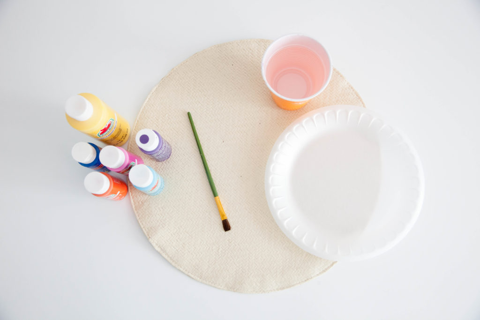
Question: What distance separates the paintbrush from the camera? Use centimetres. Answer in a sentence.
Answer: Its depth is about 48.5 cm.

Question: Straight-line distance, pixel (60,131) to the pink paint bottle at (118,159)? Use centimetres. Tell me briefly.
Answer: Close to 17.3 cm.

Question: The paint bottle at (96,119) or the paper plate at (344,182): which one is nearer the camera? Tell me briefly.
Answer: The paint bottle, I think.

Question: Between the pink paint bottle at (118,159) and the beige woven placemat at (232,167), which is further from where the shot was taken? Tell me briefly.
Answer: The beige woven placemat, by depth.

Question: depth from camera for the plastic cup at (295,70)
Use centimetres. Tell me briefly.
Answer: Somewhere near 49.7 cm.

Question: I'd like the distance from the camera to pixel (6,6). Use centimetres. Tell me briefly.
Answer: Close to 53.8 cm.

